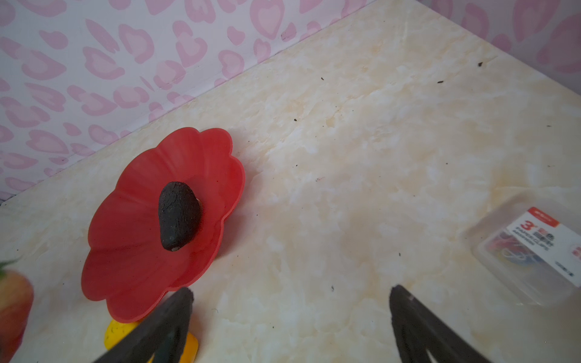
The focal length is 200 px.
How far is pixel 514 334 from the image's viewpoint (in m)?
0.156

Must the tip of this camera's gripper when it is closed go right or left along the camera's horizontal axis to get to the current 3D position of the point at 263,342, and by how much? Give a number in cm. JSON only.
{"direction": "left", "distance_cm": 2.5}

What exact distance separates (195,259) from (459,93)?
0.400m

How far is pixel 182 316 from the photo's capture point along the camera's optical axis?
0.087 m

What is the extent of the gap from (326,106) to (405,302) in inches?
11.66

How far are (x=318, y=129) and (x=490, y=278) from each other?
242 mm

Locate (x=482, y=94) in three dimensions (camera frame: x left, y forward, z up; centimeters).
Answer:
(-24.3, 25.4, 10.2)

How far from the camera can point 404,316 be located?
0.081m

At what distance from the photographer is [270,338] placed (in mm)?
207

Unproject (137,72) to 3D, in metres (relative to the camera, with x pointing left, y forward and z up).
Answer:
(0.330, 0.444, 0.223)

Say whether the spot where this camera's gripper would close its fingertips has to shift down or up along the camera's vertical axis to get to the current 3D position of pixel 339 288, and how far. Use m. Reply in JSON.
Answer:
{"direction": "down", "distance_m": 0.052}

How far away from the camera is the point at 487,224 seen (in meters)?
0.193

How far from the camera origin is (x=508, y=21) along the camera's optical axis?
0.310 meters

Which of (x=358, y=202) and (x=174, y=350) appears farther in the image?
(x=358, y=202)

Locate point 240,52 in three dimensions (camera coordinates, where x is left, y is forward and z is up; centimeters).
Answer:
(11.1, 46.8, 27.7)

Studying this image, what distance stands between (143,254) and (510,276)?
42.1 cm

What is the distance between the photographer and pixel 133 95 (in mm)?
478

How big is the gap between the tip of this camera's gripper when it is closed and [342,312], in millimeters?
135

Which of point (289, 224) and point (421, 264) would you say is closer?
point (421, 264)

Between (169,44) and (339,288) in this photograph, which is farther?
(169,44)

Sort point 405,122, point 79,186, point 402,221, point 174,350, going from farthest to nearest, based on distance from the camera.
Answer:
point 79,186
point 405,122
point 402,221
point 174,350

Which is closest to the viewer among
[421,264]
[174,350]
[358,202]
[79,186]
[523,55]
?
[174,350]

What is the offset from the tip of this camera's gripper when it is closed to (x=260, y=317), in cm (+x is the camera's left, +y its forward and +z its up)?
(2.9, 12.5, -8.7)

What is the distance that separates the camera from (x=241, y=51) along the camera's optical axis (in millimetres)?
467

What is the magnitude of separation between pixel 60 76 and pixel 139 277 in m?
0.444

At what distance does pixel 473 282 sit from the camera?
177 mm

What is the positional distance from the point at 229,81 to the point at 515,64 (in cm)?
47.5
